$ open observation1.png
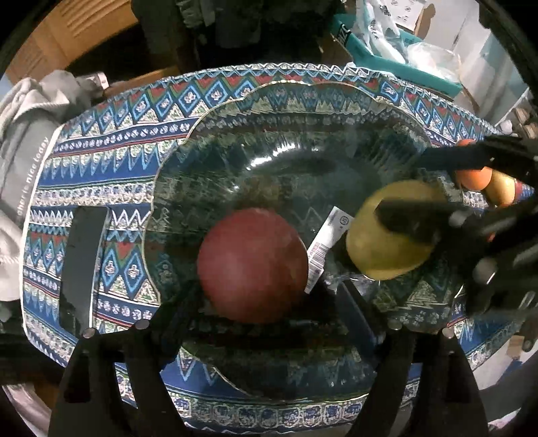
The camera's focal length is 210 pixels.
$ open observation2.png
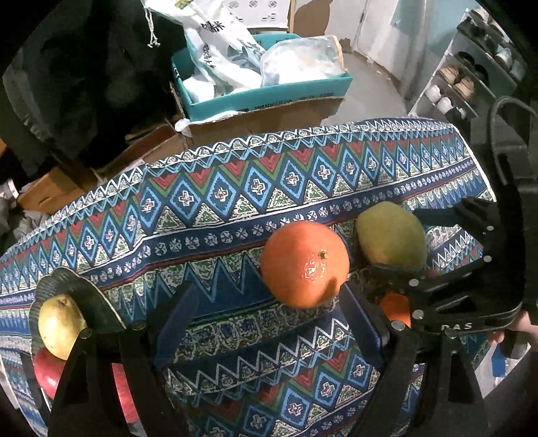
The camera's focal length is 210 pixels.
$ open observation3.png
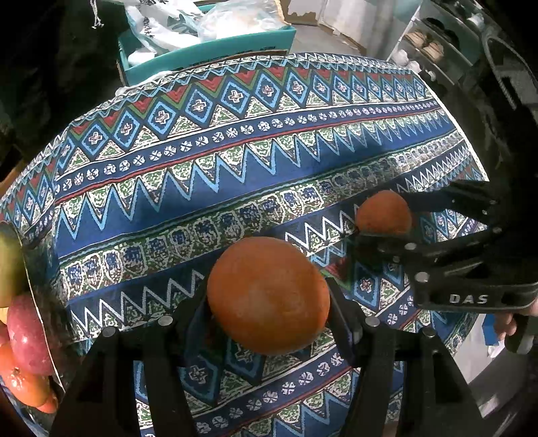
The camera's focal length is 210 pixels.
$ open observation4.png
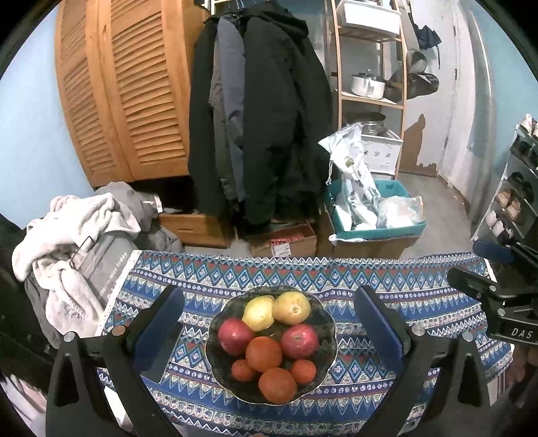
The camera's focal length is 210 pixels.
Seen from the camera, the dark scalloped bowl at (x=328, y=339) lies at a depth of 321mm.
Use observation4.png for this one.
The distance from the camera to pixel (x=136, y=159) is 716mm.
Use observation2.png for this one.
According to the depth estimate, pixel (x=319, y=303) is 136mm from the camera.
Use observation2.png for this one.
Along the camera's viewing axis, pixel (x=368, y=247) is 165mm out.
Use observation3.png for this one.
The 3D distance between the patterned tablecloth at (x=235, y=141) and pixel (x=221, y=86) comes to 68mm.
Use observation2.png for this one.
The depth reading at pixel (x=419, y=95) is 756mm.
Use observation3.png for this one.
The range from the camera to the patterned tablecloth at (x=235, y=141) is 168mm.
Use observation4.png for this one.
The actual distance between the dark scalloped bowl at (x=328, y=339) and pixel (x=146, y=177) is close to 891mm.
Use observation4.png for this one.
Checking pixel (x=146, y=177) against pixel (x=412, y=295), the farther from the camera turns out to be pixel (x=146, y=177).
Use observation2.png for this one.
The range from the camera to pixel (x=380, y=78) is 1030mm.
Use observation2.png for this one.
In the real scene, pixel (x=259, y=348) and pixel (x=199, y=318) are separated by 54mm, point to point.
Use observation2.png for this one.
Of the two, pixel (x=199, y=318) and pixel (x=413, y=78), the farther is pixel (x=413, y=78).
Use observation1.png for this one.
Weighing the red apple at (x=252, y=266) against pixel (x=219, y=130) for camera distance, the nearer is the red apple at (x=252, y=266).
